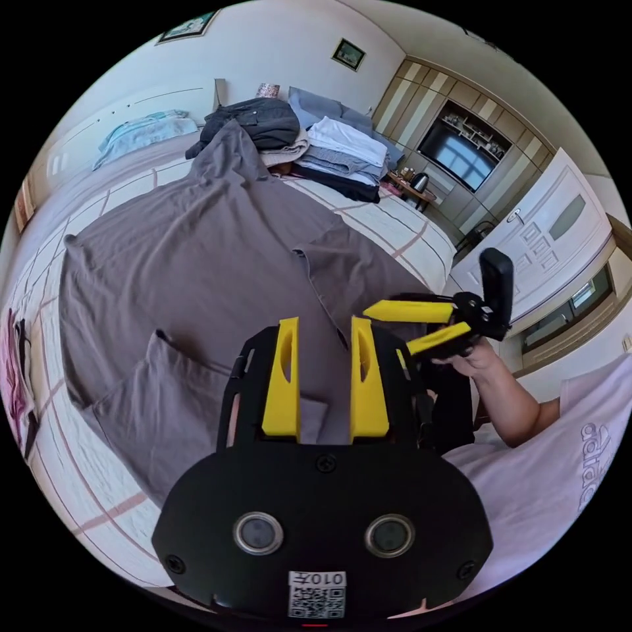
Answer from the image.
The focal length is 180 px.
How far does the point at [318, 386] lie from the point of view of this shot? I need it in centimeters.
Approx. 22.6 cm.

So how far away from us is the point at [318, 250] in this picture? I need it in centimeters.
Approx. 32.0 cm.

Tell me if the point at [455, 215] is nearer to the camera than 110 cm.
No.

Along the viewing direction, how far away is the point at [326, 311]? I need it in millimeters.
Approx. 279 mm.

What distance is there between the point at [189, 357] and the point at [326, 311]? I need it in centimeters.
Approx. 19.8 cm.

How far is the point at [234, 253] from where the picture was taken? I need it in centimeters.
Approx. 28.4 cm.

